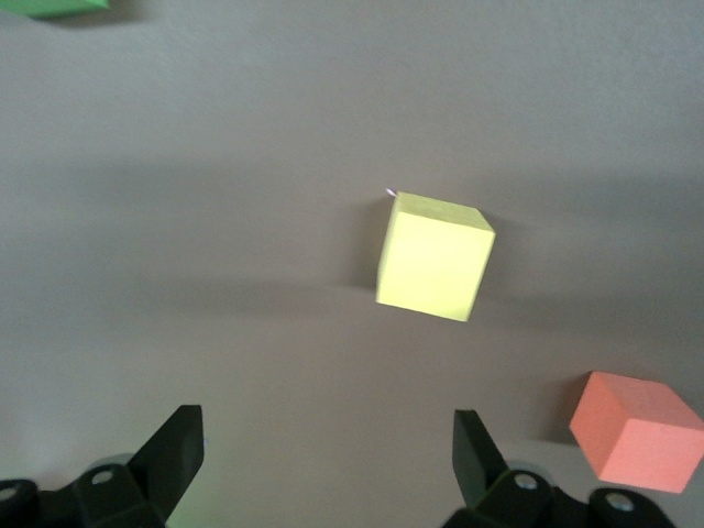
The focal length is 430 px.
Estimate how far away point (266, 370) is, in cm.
37.8
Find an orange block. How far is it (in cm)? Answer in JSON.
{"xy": [635, 431], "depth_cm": 30.0}
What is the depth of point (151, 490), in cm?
11.4
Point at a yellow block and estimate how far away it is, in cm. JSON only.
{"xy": [433, 255], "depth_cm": 26.0}
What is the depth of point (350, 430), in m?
0.395
